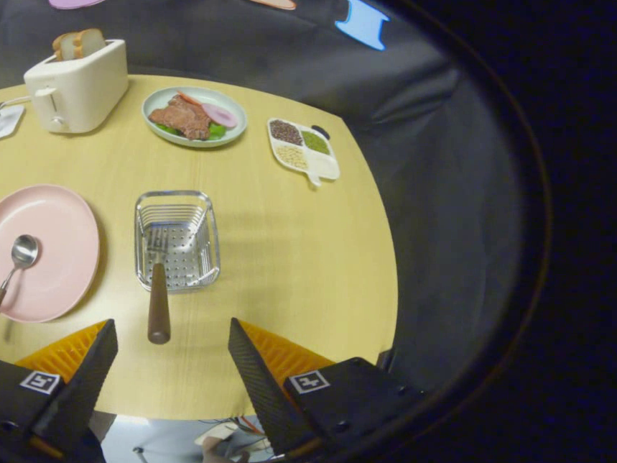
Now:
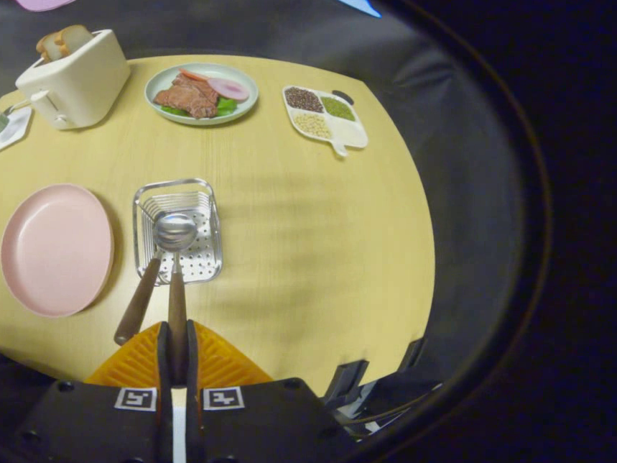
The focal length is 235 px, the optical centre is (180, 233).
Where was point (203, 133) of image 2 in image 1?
[192, 154]
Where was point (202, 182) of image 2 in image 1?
[202, 196]
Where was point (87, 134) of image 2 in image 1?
[79, 141]
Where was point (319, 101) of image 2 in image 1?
[299, 135]
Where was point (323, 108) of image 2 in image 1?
[302, 142]
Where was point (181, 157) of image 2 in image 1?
[169, 174]
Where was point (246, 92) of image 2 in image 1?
[235, 120]
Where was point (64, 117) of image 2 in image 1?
[61, 119]
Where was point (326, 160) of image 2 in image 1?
[301, 189]
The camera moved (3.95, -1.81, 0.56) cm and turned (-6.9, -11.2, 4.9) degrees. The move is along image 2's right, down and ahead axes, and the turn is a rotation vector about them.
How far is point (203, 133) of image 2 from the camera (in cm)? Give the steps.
Same point in image 1: (192, 154)
Lens distortion: too large to triangulate
Depth ≈ 33.9 cm
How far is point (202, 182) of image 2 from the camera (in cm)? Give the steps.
Same point in image 1: (202, 196)
Lens distortion: too large to triangulate
Depth ≈ 20.7 cm
